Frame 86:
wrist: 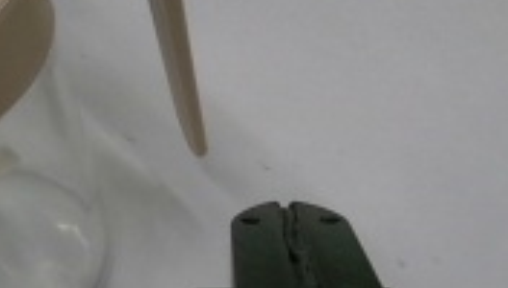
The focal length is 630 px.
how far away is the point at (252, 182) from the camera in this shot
about 0.199 m
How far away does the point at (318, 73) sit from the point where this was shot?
about 0.236 m
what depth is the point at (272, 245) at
about 0.093 m
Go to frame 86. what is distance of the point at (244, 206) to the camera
about 0.192 m
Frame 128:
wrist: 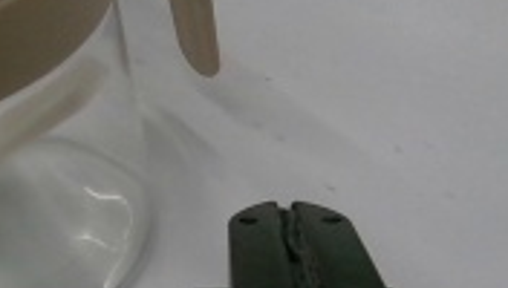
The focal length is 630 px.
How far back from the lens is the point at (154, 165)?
about 0.193 m
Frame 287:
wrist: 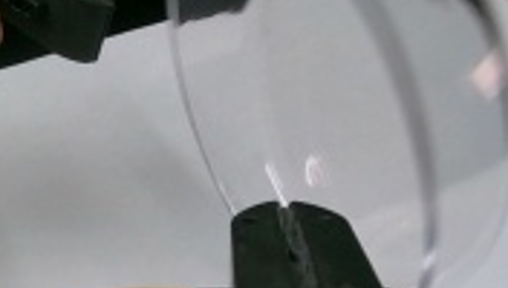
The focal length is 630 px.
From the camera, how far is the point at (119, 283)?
about 0.284 m
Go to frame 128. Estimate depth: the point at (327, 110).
about 0.210 m
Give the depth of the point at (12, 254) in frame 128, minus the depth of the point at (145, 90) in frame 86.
-0.060 m
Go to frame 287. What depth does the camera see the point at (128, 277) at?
about 0.286 m
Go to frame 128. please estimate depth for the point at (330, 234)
about 0.094 m
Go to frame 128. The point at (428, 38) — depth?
about 0.237 m
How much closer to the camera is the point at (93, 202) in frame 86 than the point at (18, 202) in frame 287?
0.153 m
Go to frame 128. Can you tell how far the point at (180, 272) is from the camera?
about 0.167 m
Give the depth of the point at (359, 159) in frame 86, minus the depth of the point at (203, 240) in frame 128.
0.032 m
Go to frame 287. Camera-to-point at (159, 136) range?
about 0.391 m
